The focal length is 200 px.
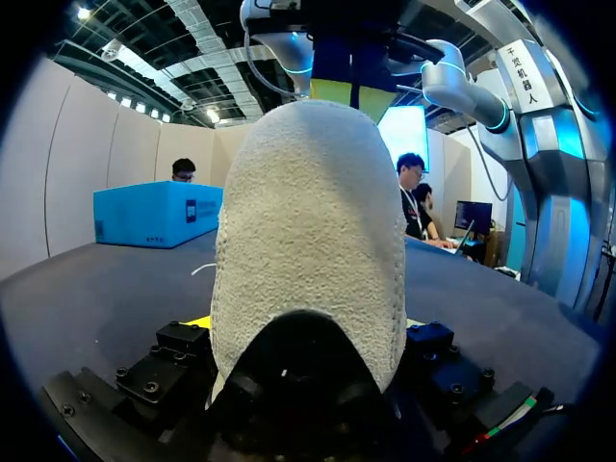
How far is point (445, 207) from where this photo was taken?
7.004 ft

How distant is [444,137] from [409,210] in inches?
64.75

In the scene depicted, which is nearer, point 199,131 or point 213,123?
point 199,131

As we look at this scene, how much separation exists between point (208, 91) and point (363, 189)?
19.509ft

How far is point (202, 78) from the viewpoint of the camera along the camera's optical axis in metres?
3.347

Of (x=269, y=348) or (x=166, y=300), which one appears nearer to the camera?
(x=269, y=348)

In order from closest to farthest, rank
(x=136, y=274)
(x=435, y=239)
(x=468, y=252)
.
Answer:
(x=136, y=274), (x=435, y=239), (x=468, y=252)

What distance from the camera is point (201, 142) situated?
227.3 centimetres

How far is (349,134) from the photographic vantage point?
0.213ft

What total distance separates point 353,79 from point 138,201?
461 millimetres

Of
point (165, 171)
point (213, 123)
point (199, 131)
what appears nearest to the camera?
point (165, 171)

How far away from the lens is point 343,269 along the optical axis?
0.057 metres

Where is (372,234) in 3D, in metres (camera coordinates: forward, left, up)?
(0.061, -0.021, 0.000)

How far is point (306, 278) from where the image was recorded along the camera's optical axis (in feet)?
0.184

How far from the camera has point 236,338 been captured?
2.16 inches

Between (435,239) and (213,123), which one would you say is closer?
(435,239)

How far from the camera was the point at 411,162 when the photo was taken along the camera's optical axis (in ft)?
4.081

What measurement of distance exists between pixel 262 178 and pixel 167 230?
393 mm

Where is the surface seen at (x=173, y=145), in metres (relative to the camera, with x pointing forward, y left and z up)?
(1.967, 1.655, 1.122)

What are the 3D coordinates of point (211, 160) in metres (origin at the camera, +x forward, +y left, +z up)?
(2.461, 1.313, 1.042)

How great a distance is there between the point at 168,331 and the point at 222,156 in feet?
9.271

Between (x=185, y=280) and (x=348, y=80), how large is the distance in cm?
26.4

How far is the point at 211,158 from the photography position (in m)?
2.457
